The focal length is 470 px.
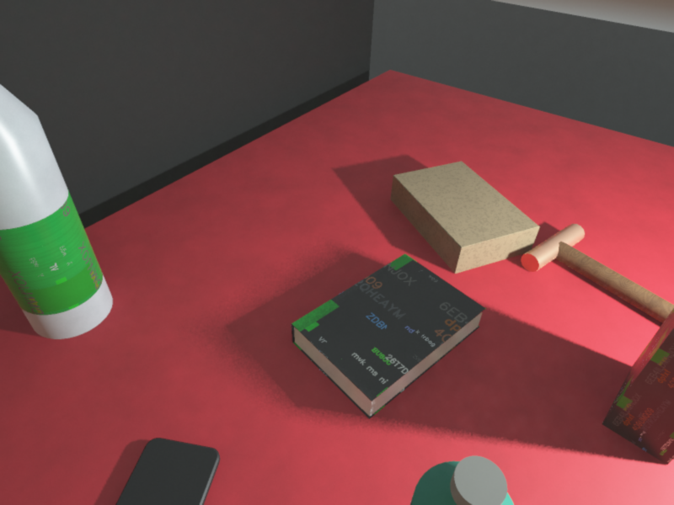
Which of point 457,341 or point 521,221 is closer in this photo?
point 457,341

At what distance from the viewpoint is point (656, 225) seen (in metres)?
0.718

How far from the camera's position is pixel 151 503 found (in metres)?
0.392

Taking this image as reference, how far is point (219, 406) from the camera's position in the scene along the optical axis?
47.0 cm

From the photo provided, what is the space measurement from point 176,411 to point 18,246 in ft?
0.706

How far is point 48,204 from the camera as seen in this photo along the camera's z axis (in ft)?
1.447

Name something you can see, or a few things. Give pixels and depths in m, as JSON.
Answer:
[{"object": "box", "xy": [462, 215], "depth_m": 0.646}, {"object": "book", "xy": [386, 332], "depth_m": 0.505}, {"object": "hammer", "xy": [594, 271], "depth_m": 0.605}]

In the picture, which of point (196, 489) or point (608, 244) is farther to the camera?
point (608, 244)

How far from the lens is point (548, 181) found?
0.807 meters

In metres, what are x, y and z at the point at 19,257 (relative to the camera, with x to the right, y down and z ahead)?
(-0.302, 0.005, 0.450)

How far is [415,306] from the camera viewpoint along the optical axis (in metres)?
0.534

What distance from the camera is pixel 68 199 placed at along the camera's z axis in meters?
0.470

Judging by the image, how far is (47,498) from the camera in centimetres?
40.0

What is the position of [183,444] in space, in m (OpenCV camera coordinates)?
(-0.140, 0.175, 0.430)

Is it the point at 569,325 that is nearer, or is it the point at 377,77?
the point at 569,325

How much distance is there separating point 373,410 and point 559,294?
0.988 feet

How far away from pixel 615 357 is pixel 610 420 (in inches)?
3.85

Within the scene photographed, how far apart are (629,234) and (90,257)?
2.382ft
